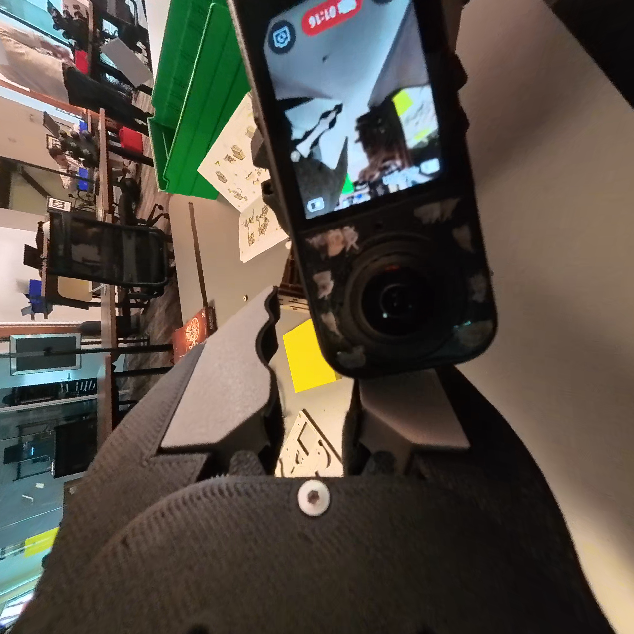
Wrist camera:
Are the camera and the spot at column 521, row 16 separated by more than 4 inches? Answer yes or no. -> Yes
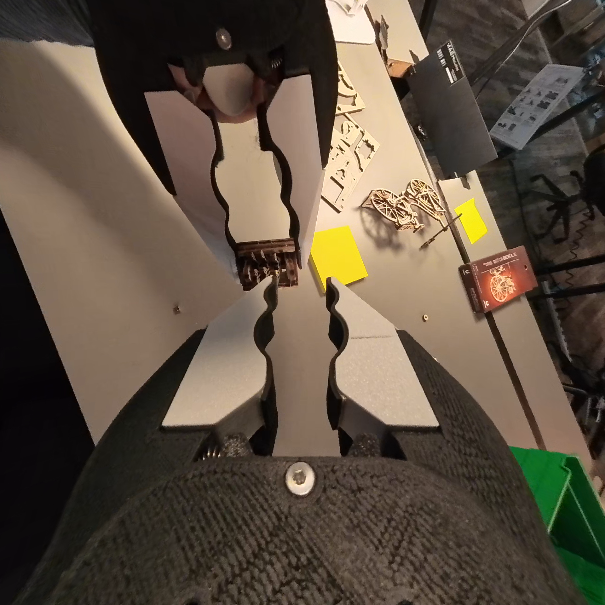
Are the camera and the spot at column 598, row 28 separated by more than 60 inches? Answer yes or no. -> Yes
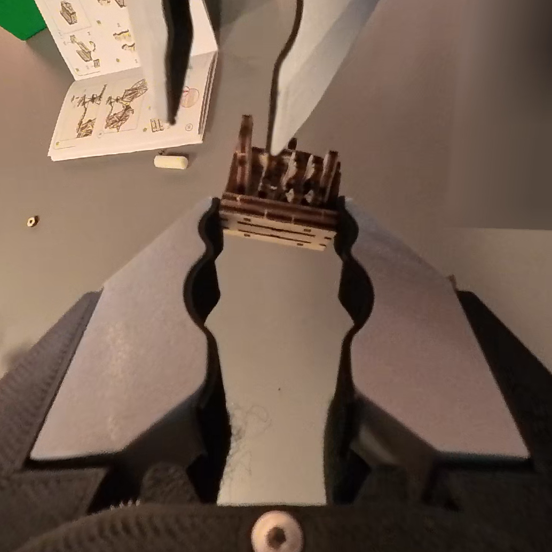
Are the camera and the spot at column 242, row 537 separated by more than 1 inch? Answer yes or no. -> Yes
